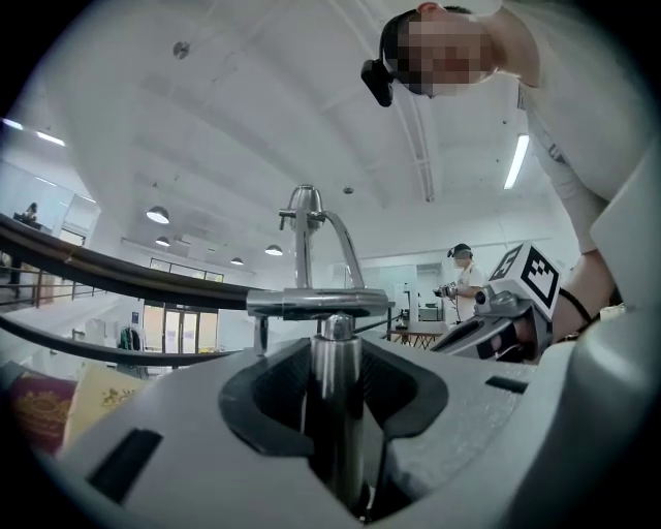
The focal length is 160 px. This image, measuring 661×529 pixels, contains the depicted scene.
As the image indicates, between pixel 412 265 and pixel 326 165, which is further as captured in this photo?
pixel 412 265

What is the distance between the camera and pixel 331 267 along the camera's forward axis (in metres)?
5.427

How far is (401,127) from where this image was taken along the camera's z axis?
2020 mm

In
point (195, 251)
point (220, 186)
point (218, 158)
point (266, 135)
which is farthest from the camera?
point (195, 251)

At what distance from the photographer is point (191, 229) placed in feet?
16.455

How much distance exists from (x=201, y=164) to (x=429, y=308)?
803.5 centimetres

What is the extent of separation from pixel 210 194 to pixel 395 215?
17.687ft

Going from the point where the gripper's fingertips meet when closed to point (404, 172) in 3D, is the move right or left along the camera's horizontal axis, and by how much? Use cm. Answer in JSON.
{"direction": "right", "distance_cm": 160.2}

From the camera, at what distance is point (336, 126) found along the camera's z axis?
7.203 ft

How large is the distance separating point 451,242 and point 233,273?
367.52 inches

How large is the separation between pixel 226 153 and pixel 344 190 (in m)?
2.740

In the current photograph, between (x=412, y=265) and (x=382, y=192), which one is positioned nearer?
(x=382, y=192)

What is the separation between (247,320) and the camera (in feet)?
23.471

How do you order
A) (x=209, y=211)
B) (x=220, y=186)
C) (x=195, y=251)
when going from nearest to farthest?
(x=220, y=186) → (x=209, y=211) → (x=195, y=251)

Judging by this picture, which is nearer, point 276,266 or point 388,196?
point 388,196

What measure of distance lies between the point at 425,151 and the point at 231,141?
12.086ft

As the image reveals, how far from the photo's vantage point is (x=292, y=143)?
256.2cm

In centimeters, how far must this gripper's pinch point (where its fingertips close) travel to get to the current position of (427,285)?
639.6

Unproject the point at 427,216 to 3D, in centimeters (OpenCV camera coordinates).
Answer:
(243.4, -120.8, 353.3)

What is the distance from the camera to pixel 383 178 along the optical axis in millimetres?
3299

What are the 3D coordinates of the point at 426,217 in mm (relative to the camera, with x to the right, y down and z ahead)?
(2408, -1181, 3544)

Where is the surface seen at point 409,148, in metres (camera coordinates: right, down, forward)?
(1.480, -2.200, 2.385)

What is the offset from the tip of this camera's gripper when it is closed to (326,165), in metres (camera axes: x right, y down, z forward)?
(-0.114, -2.225, 3.012)

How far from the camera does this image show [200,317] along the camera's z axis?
611.9cm

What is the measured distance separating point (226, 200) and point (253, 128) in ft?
8.584

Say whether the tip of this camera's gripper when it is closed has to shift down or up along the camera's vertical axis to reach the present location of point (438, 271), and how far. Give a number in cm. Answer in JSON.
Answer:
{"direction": "down", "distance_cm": 22.9}

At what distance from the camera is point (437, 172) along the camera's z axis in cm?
255.1
